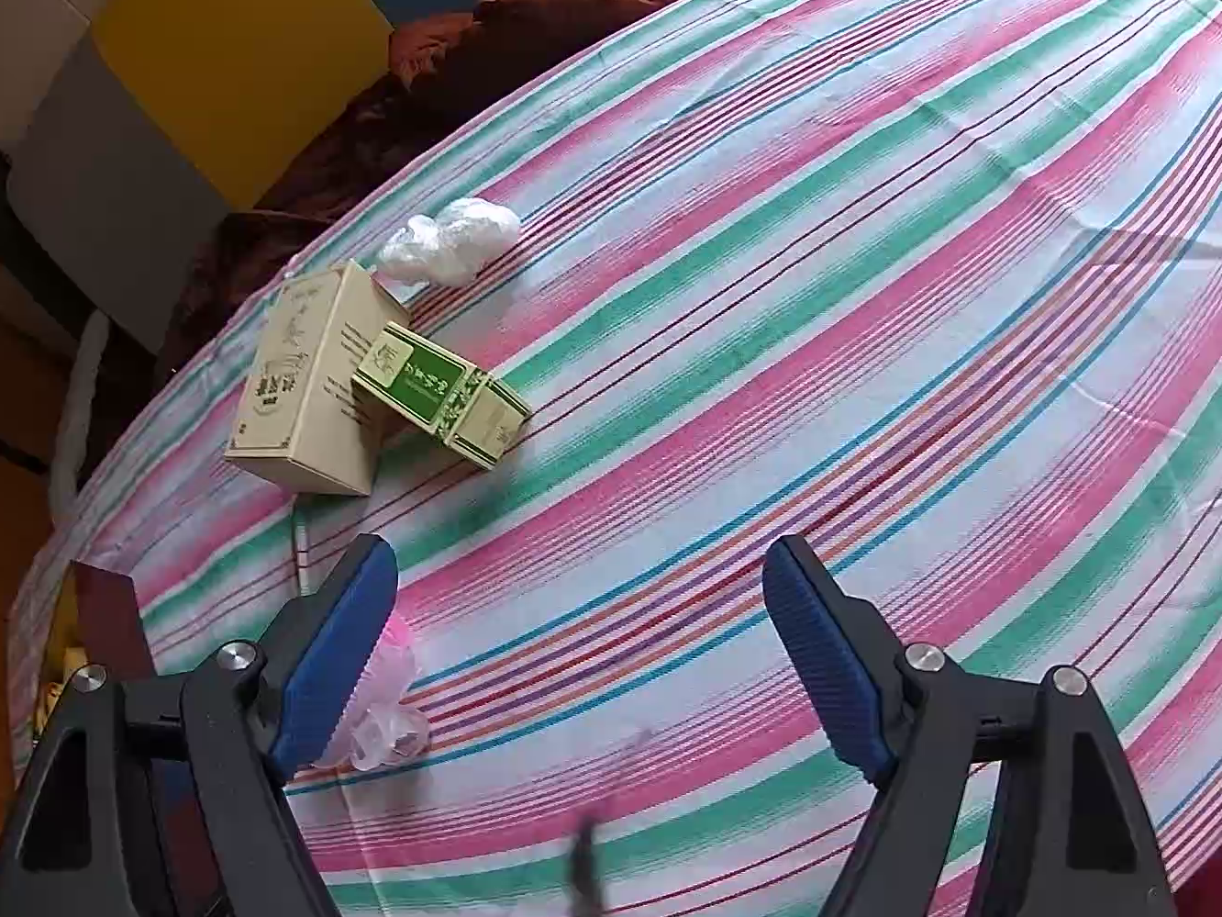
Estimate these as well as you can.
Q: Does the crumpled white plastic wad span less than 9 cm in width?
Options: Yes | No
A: Yes
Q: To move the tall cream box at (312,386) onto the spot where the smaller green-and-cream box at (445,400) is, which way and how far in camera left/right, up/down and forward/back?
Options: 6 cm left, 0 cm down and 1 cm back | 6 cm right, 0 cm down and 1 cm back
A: 6 cm right, 0 cm down and 1 cm back
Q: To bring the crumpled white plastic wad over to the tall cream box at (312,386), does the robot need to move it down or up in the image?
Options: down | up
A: down
